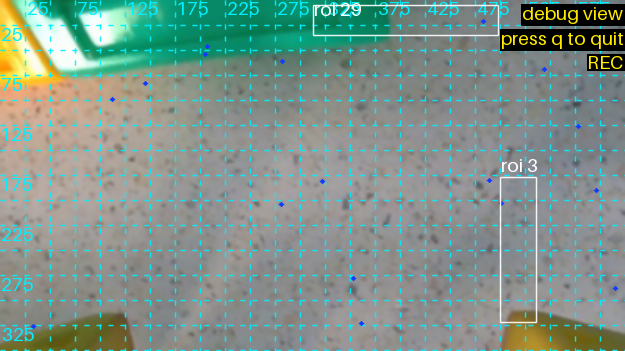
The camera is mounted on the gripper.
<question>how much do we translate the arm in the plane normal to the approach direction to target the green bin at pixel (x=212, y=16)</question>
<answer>33 mm to the left, then 33 mm up</answer>
